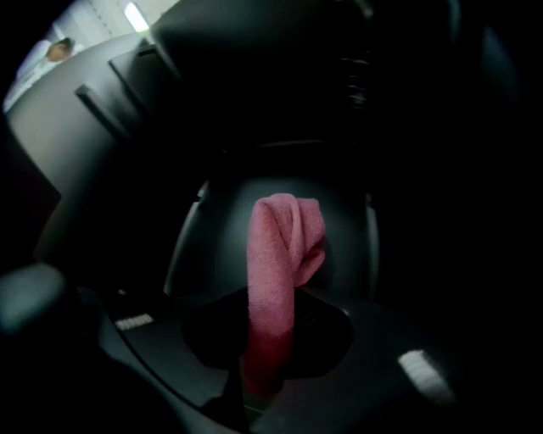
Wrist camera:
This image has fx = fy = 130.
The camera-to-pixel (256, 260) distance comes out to 7 cm.
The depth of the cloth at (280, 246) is 8 cm.
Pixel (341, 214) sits 14 cm from the camera.
